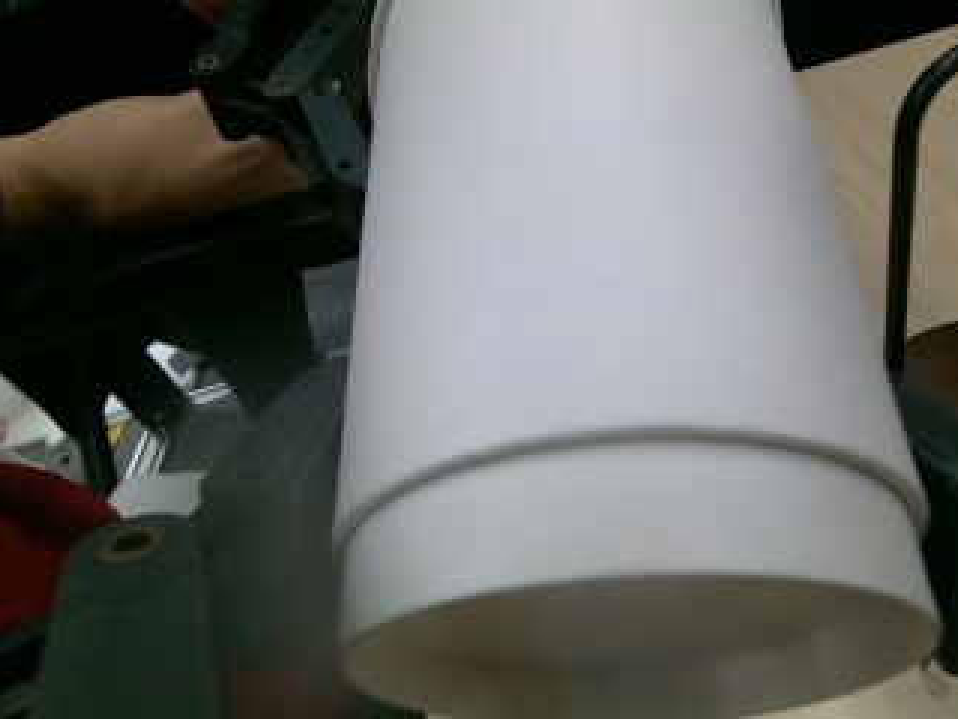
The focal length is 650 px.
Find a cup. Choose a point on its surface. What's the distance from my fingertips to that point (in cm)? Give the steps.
Where the fingertips would meet: at (586, 396), depth ≈ 11.2 cm
Cup: at (606, 301), depth ≈ 5.4 cm
Ahead = object depth - fingertip depth = 5.4 - 11.2 = -5.8 cm
Right of the fingertips ≈ -0.3 cm
Down from the fingertips ≈ -1.1 cm
Distance = √(ahead² + right² + down²) = √((-5.8)² + (-0.3)² + (-1.1)²) = 5.9 cm
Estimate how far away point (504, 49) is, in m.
0.070
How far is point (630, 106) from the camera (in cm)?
6.4
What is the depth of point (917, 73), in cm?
42.3
